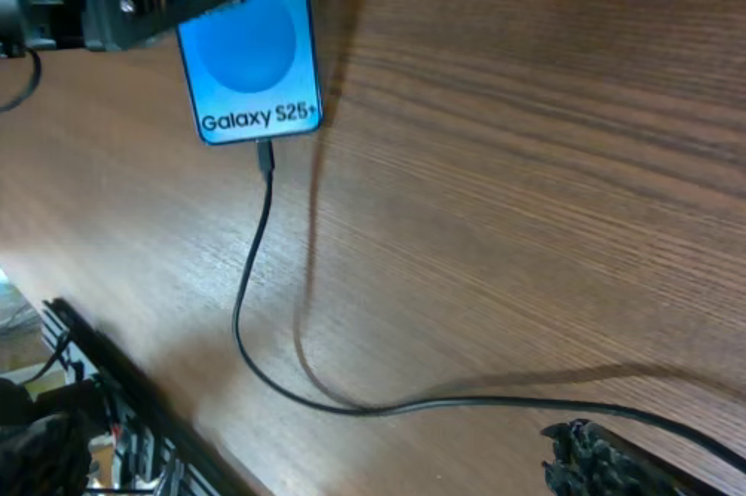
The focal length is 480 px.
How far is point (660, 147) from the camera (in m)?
0.185
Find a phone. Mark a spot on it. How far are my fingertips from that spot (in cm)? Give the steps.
Where the fingertips would meet: pixel (312, 443), depth ≈ 9.5 cm
Phone: pixel (247, 43), depth ≈ 26.7 cm
Forward = object depth − fingertip depth = 26.7 − 9.5 = 17.2 cm
Right of the fingertips ≈ -3.7 cm
Down from the fingertips ≈ -15.9 cm
Straight-line distance = √(forward² + right² + down²) = √(17.2² + (-3.7)² + (-15.9)²) = 23.7 cm
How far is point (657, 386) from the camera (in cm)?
19.7
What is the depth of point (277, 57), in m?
0.270
